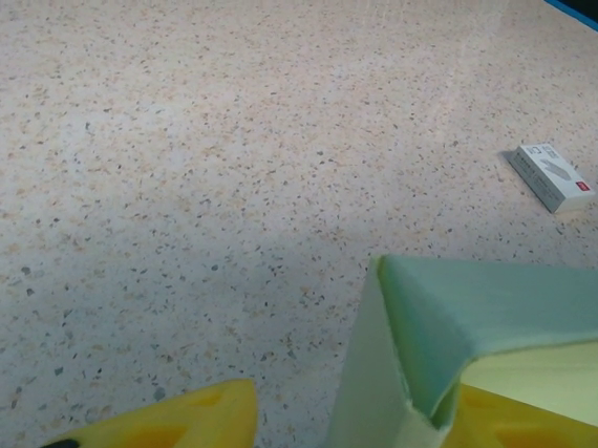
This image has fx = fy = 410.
| object length the white carton | 2 inches |
| depth reading for the white carton | 11 inches |
